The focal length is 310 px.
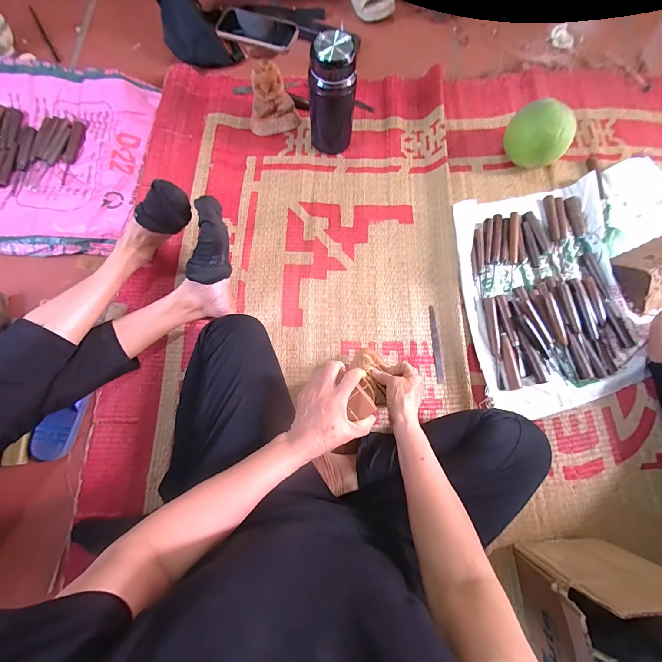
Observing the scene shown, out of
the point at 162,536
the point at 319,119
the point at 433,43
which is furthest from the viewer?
the point at 433,43

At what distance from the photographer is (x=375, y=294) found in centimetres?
66.9

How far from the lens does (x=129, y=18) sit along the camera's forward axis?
809 millimetres

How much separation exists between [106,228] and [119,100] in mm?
313

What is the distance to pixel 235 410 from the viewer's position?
1.513 feet

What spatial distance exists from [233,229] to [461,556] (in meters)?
0.689

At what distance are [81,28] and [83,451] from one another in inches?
41.94

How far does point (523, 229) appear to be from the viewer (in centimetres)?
68.1

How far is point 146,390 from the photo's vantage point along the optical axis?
599 millimetres

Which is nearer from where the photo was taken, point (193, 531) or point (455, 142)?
point (193, 531)

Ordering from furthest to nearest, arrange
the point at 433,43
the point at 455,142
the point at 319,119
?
the point at 433,43 → the point at 455,142 → the point at 319,119

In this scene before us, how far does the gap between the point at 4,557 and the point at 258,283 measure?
642mm

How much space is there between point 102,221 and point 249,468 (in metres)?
0.658

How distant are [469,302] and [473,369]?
0.140 metres

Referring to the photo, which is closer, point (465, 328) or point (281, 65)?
point (465, 328)

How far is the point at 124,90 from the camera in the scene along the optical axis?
0.721 meters

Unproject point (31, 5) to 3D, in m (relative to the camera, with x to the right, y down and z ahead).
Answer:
(-0.787, -0.856, 0.815)

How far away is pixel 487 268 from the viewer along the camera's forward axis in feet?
2.215

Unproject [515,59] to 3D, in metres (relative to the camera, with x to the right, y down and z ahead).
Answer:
(0.481, -0.708, 0.809)

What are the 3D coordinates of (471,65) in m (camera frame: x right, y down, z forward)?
(0.367, -0.694, 0.809)

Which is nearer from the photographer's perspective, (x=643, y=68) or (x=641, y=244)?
(x=641, y=244)

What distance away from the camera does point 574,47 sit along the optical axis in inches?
32.15

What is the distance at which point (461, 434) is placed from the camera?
1.667 ft
